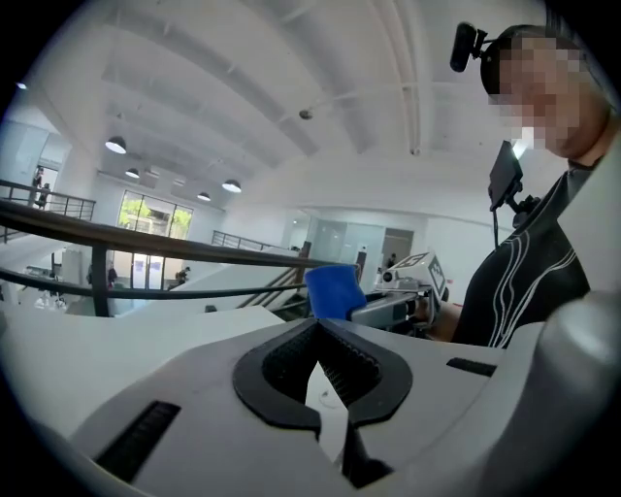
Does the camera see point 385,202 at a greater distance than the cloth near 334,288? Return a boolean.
True
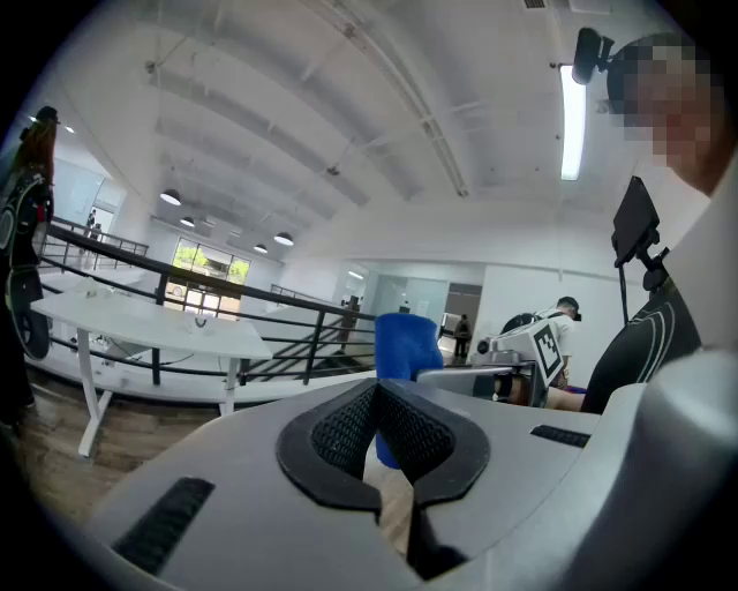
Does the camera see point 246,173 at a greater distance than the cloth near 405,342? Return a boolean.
True
